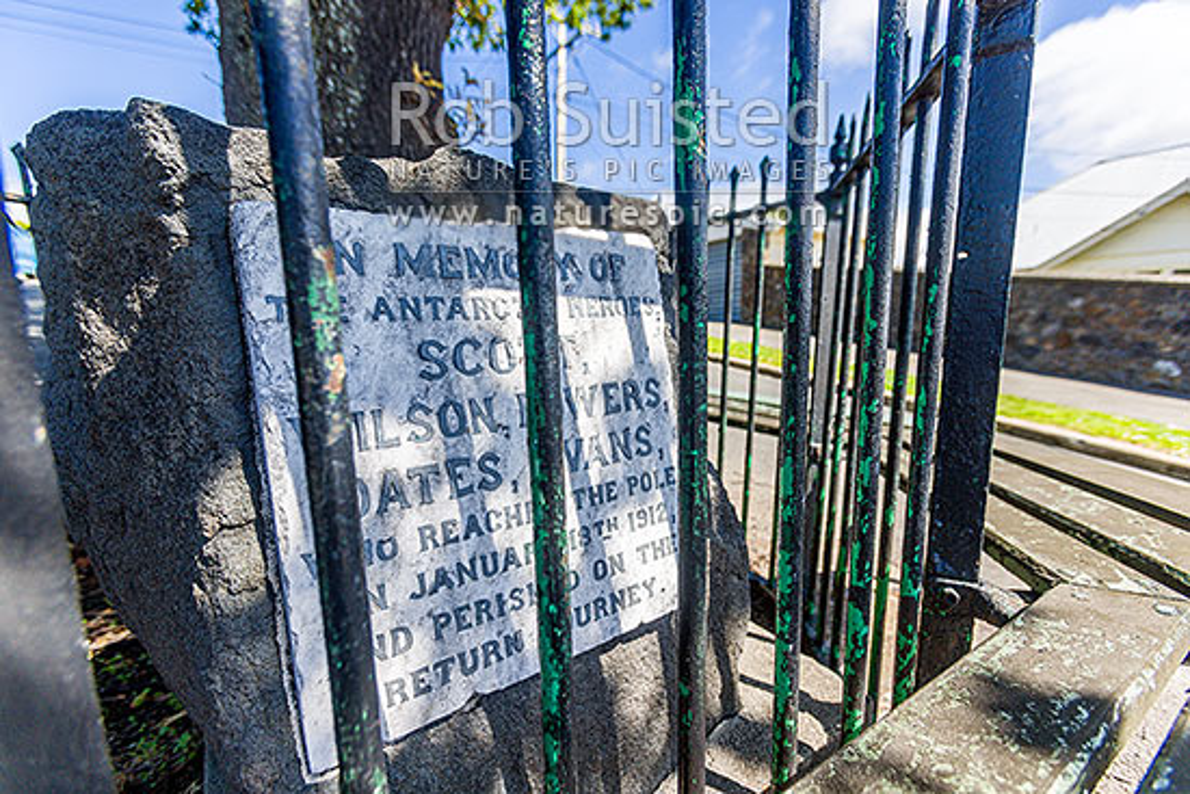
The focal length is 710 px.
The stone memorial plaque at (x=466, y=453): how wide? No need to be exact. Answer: 575mm
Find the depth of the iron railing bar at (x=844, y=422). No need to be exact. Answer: 1394mm
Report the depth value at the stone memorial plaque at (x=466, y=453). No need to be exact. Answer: 859mm
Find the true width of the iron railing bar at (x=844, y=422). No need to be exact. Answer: 26mm
